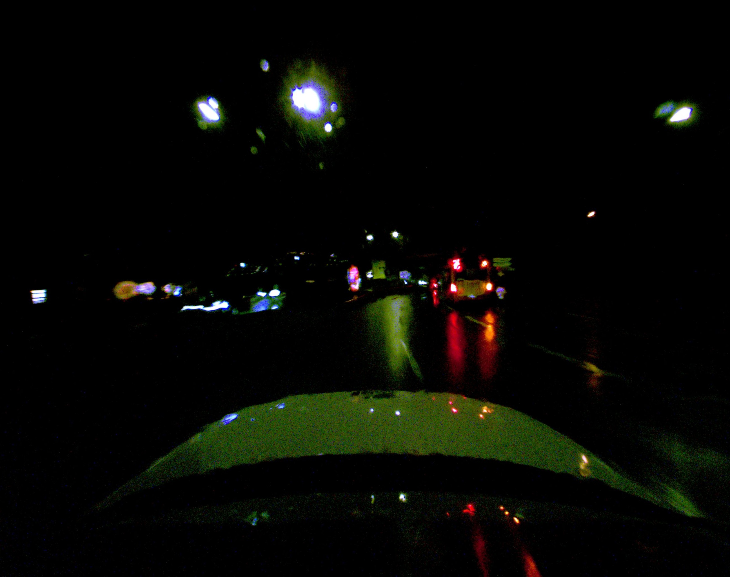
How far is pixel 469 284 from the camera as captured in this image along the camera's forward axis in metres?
18.0

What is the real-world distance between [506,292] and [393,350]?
18.2 m

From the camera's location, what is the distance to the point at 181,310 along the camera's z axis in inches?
766

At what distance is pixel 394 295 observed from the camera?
46.0 m

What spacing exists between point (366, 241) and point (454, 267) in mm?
29013

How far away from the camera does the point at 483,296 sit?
58.6ft

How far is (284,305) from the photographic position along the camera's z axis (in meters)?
19.9

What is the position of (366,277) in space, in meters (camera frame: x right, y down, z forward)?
(-0.58, -1.54, 46.50)

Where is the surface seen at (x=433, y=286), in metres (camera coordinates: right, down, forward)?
(13.07, -0.13, 55.91)

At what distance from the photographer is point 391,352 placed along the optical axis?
6.26 m

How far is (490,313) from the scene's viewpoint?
58.2 ft

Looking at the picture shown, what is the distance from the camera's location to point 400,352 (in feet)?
20.4

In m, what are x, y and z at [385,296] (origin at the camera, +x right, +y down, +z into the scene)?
(2.61, 1.67, 46.07)

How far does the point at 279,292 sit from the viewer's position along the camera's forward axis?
1129 inches

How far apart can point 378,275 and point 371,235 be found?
21.9ft
